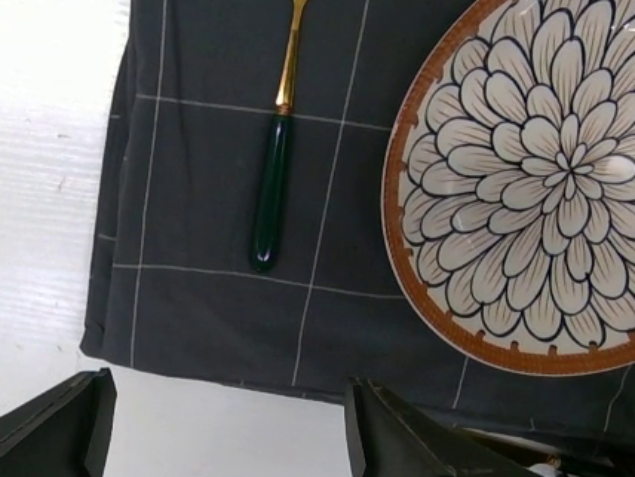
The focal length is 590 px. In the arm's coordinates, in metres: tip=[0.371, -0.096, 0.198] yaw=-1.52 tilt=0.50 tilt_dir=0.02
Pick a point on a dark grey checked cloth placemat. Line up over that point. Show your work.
Dark grey checked cloth placemat: at (178, 303)
Where the gripper would land: (235, 229)
Gap right in the picture ≈ -0.032 m
Gap up in the picture ≈ -0.042 m
Picture right, in the arm's axes = (cos(yaw), sin(yaw)) = (cos(-1.52), sin(-1.52)) = (0.051, -0.999)
Picture up, in the arm's axes = (-sin(yaw), cos(yaw)) = (0.999, 0.051)
Move = gap right × picture right + gap up × picture up = -0.032 × (0.051, -0.999) + (-0.042) × (0.999, 0.051) = (-0.044, 0.030) m
New position = tip + move = (0.371, -0.096) + (-0.044, 0.030) = (0.327, -0.066) m
Distance to move = √((-0.044)² + 0.030²) = 0.053 m
Lined up before moving (within 0.02 m)? 0.053 ≥ 0.02, so no
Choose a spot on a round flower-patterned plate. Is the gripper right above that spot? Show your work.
Round flower-patterned plate: at (554, 205)
Where the gripper would land: (235, 229)
Gap right in the picture ≈ 0.167 m
Gap up in the picture ≈ 0.017 m
Picture right, in the arm's axes = (cos(yaw), sin(yaw)) = (cos(-1.52), sin(-1.52)) = (0.051, -0.999)
Picture up, in the arm's axes = (-sin(yaw), cos(yaw)) = (0.999, 0.051)
Move = gap right × picture right + gap up × picture up = 0.167 × (0.051, -0.999) + 0.017 × (0.999, 0.051) = (0.026, -0.166) m
New position = tip + move = (0.371, -0.096) + (0.026, -0.166) = (0.397, -0.262) m
Distance to move = √(0.026² + (-0.166)²) = 0.168 m
Lined up (within 0.02 m)? 0.168 ≥ 0.02, so no
